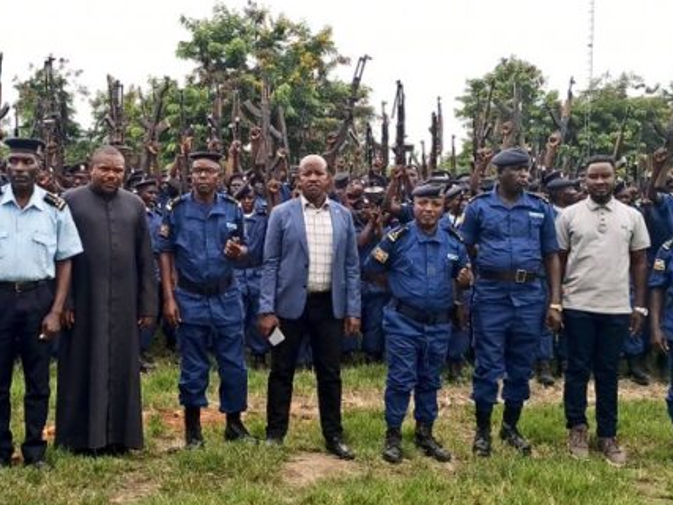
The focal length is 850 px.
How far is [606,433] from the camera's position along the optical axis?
6032 mm

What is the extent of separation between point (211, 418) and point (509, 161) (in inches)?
116

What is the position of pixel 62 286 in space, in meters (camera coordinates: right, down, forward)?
(-1.66, 0.20, 5.04)

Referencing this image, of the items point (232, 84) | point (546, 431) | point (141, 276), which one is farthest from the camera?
point (232, 84)

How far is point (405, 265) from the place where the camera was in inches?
220

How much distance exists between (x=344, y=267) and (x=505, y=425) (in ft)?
5.56

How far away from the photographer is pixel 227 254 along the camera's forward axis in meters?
5.59

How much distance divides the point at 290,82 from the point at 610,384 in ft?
59.1

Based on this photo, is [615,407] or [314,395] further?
[314,395]

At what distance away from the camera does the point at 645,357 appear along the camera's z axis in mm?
9163

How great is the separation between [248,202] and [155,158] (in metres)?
2.71

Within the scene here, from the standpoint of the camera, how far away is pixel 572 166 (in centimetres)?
2045

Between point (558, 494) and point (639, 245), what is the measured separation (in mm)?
2002

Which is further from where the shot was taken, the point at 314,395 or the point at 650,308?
the point at 314,395

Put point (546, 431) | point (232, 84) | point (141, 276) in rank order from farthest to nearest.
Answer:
point (232, 84), point (546, 431), point (141, 276)

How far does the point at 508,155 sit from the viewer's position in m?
5.75

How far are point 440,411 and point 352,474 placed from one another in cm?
209

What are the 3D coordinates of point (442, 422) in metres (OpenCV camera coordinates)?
(0.82, 1.33, 6.80)

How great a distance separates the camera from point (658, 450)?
6189 mm

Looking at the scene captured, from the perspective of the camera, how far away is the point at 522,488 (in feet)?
16.1

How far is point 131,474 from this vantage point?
200 inches

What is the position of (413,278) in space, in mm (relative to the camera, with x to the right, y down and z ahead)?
(487, 167, 5537)

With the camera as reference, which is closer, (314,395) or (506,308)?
(506,308)
